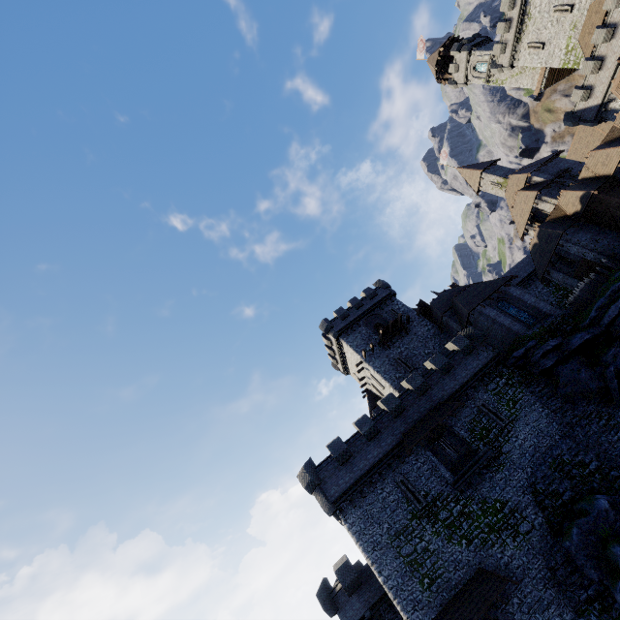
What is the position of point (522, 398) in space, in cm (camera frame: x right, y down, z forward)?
(1761, 734, 2567)

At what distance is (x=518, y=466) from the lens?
22.8 meters

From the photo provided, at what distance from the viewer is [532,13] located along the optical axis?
43.8 m

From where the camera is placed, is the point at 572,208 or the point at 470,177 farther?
the point at 470,177

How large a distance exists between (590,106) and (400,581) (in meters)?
57.4

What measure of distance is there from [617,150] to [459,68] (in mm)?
41056

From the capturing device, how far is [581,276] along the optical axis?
32.8m

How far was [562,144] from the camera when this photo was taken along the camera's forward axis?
74.9 m

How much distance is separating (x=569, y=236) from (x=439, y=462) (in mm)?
26491

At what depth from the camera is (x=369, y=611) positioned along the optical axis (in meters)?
22.7

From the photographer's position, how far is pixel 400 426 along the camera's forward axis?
85.3 ft

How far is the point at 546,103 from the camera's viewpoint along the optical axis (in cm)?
7875

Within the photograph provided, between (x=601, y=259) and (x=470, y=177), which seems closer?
(x=601, y=259)

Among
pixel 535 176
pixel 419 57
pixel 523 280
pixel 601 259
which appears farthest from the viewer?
pixel 419 57

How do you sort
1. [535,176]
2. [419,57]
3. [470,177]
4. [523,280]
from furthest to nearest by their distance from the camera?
1. [419,57]
2. [470,177]
3. [523,280]
4. [535,176]

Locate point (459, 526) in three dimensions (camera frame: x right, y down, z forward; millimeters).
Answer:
(10305, 14907, 21344)

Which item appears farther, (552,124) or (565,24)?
(552,124)

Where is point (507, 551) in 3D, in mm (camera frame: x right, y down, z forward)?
(12729, 15606, 20016)

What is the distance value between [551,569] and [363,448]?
13.1 metres

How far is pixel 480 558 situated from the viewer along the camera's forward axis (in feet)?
65.9

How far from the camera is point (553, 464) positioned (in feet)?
72.6

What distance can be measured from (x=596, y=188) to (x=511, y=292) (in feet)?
40.2

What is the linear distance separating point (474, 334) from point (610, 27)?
39.1 m
